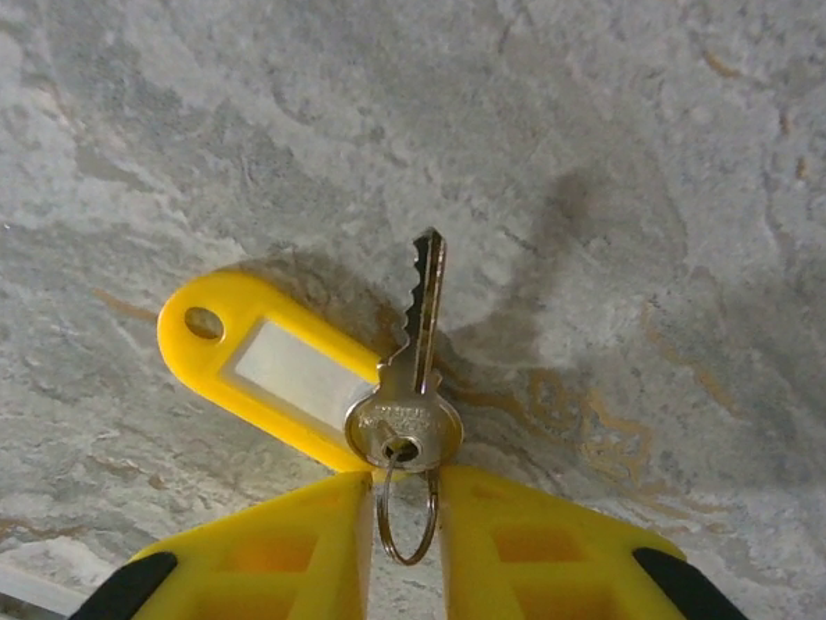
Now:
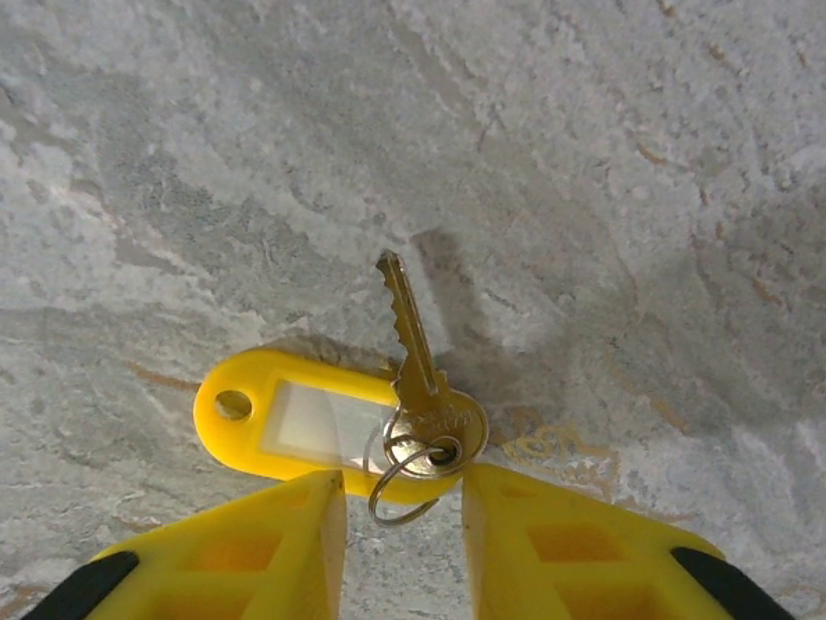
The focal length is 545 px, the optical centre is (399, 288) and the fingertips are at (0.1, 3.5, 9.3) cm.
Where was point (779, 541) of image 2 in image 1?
out of view
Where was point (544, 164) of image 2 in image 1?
[581, 73]
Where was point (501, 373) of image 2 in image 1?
[516, 328]
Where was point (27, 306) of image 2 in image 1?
out of view
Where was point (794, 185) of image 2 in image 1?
out of view
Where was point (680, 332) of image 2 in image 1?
[738, 293]
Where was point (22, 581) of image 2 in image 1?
[1, 513]
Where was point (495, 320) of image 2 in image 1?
[512, 265]
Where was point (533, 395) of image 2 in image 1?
[553, 356]
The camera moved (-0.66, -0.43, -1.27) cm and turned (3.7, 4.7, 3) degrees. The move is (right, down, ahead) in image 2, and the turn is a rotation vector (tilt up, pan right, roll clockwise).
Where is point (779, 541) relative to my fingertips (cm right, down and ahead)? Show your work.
Same point in image 1: out of view, so can't triangulate
Depth ≈ 11.8 cm
Right of the camera = (x - centre x) * depth / focal length = (779 - 399) * 11.8 / 545 = 8.2 cm
Down from the camera = (y - centre y) * depth / focal length = (541 - 288) * 11.8 / 545 = 5.5 cm
Offset = (right, down, depth) - fingertips = (8.2, 5.5, 11.8) - (0.1, 3.5, 9.3) = (8.1, 2.0, 2.5) cm
Between the fingers? no
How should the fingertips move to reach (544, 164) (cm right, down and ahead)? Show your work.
Same point in image 1: (581, 73)
Lens distortion: small
With the camera's turn undone = (581, 73) rotated by (-3.7, -4.7, -3) degrees = (519, 109)
Shift in y = 109 - 164 = -55 px
Pixels from centre = 109 - 288 = -179 px
Depth = (focal length * move down - pixels from centre * move ahead) / shift = (545 * (-0.43) - (-179) * (-1.27)) / (-55) = (-234.35 - 227.33) / (-55) = -461.68 / (-55) = 8.4 cm
Right of the camera = (x - centre x) * depth / focal length = (544 - 399) * 8.4 / 545 = 2.2 cm
Down from the camera = (y - centre y) * depth / focal length = (164 - 288) * 8.4 / 545 = -1.9 cm
Offset = (right, down, depth) - fingertips = (2.2, -1.9, 8.4) - (0.1, 3.5, 9.3) = (2.1, -5.4, -0.9) cm
Between the fingers? no
